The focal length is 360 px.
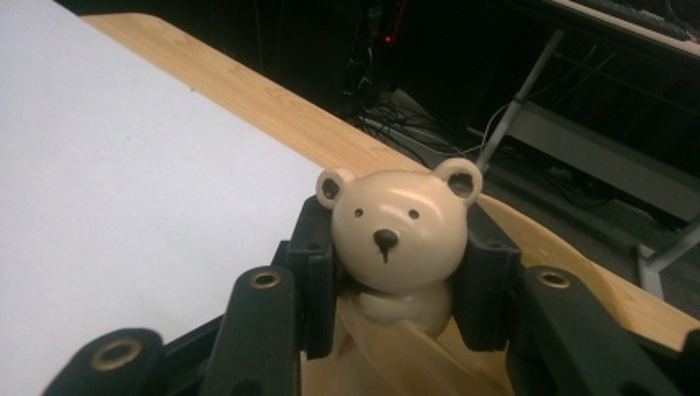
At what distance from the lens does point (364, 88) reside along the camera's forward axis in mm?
1724

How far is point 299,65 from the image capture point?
51.62 inches

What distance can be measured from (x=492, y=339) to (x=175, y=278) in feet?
0.440

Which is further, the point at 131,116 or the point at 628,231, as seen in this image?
the point at 628,231

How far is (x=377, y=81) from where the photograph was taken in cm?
181.5

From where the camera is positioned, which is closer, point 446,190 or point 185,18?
point 446,190

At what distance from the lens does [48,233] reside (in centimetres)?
15.6

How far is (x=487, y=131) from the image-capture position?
159.1 cm

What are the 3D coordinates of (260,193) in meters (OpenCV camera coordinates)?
(-0.053, -0.002, 0.209)

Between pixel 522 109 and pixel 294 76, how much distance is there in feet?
2.926

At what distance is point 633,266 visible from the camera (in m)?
1.395

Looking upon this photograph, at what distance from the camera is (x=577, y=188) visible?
172.7 centimetres

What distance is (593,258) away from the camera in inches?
54.14

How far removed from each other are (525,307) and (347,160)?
23.3 cm

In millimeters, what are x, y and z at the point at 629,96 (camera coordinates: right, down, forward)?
(1128, -410, 1437)

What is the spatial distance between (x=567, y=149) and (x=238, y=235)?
1.532 m

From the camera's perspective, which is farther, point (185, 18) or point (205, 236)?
point (185, 18)

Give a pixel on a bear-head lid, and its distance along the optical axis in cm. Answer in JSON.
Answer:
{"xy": [400, 223], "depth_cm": 5.8}
